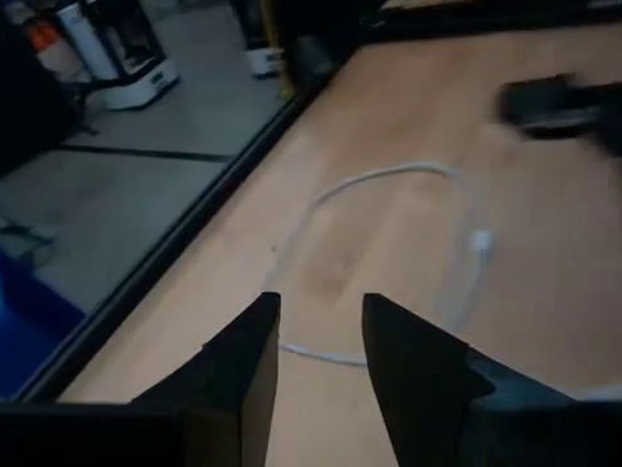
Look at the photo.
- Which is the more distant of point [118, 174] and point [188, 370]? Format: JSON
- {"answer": "point [118, 174]"}
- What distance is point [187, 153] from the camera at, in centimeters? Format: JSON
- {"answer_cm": 227.0}
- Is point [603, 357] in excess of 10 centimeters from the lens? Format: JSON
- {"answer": true}
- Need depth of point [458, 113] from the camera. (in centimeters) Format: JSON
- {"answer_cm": 44.4}
